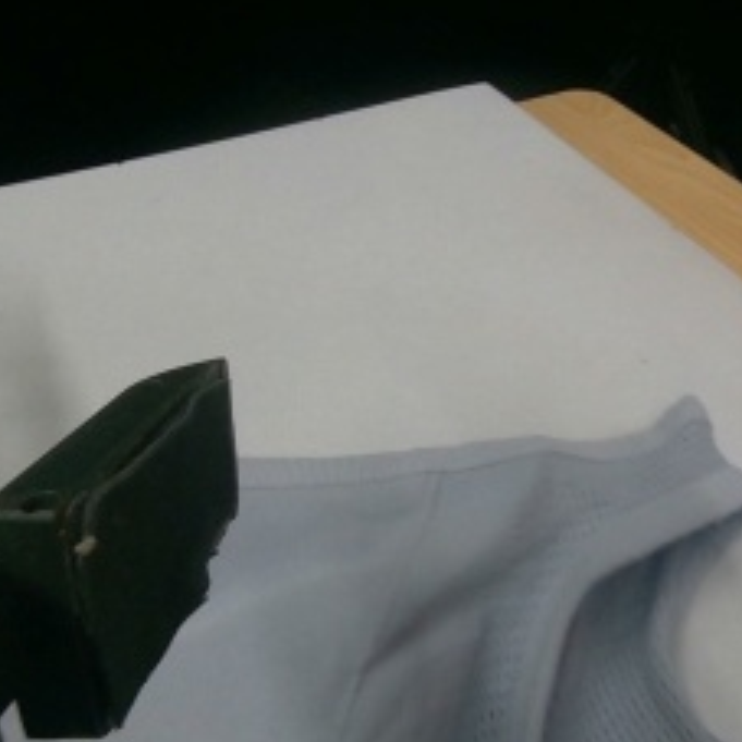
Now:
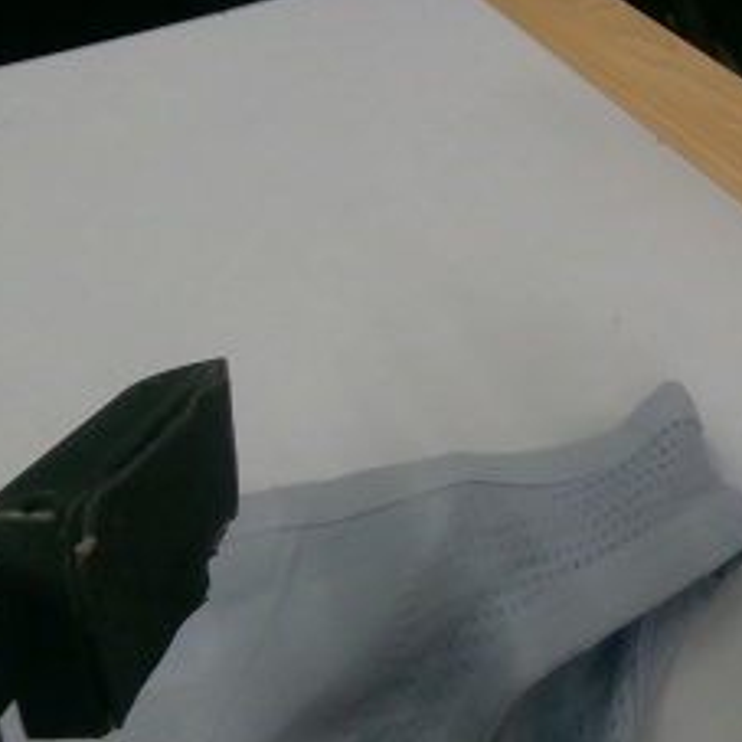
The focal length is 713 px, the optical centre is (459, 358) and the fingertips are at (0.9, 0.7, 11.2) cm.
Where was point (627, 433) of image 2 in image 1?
[658, 430]
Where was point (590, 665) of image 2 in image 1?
[636, 591]
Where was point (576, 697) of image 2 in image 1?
[624, 615]
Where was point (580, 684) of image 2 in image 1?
[627, 606]
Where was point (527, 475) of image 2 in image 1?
[587, 453]
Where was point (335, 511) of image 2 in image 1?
[456, 465]
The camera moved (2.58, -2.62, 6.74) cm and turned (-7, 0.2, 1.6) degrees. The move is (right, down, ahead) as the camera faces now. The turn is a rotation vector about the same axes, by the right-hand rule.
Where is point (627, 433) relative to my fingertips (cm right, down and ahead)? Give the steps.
In image 1: (658, 430)
Lens distortion: small
Without the rotation = (658, 430) rotated by (7, -0.2, -1.6) degrees = (655, 337)
Shift in y = 337 − 433 = -96 px
Pixels from centre = 337 − 358 = -21 px
Depth = (focal length × move down − pixels from centre × move ahead) ÷ shift = (713 × (-2.62) − (-21) × 6.74) ÷ (-96) = (-1868.06 − (-141.54)) ÷ (-96) = -1726.52 ÷ (-96) = 18.0 cm
Right of the camera = (x − centre x) × depth ÷ focal length = (627 − 459) × 18.0 ÷ 713 = 4.2 cm
Down from the camera = (y − centre y) × depth ÷ focal length = (433 − 358) × 18.0 ÷ 713 = 1.9 cm
Offset = (right, down, depth) − fingertips = (4.2, 1.9, 18.0) − (0.9, 0.7, 11.2) = (3.3, 1.2, 6.8) cm
If I closed now, would that point be between the fingertips? no
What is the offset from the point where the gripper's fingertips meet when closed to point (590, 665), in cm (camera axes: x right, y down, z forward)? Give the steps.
In image 1: (636, 591)
Lens distortion: small
Without the rotation = (636, 591) rotated by (7, -0.2, -1.6) degrees = (633, 493)
Shift in y = 493 − 665 = -172 px
Pixels from centre = 493 − 358 = 135 px
Depth = (focal length × move down − pixels from centre × move ahead) ÷ shift = (713 × (-2.62) − 135 × 6.74) ÷ (-172) = (-1868.06 − 909.9) ÷ (-172) = -2777.96 ÷ (-172) = 16.2 cm
Right of the camera = (x − centre x) × depth ÷ focal length = (590 − 459) × 16.2 ÷ 713 = 3.0 cm
Down from the camera = (y − centre y) × depth ÷ focal length = (665 − 358) × 16.2 ÷ 713 = 7.0 cm
Offset = (right, down, depth) − fingertips = (3.0, 7.0, 16.2) − (0.9, 0.7, 11.2) = (2.1, 6.3, 5.0) cm
If I closed now, would that point be between the fingertips? no
